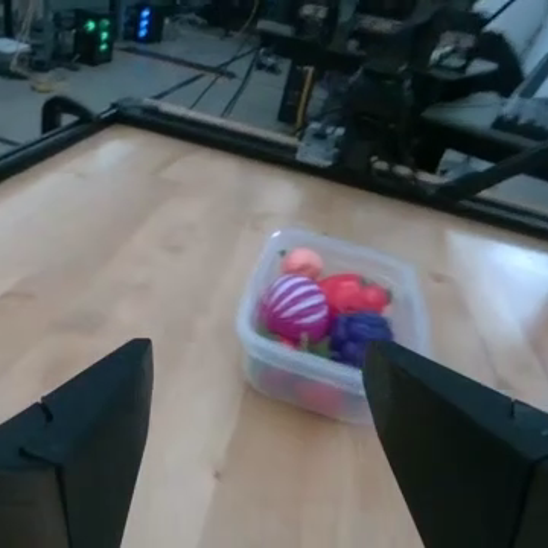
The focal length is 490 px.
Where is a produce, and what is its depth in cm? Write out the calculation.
Pixel: (360, 328)
Endpoints: (331, 340), (391, 340)
Size in pixels = 391 − 331 = 60 px
True size ≈ 4.1 cm
Distance = focal length × true size ÷ size in pixels = 490 × 4.1 ÷ 60 = 33.5 cm
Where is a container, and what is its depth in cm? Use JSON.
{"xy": [293, 375], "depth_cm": 30.1}
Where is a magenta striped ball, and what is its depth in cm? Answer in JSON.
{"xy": [293, 311], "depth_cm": 33.9}
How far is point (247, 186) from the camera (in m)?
0.64
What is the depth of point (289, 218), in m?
0.58
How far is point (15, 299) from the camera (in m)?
0.36
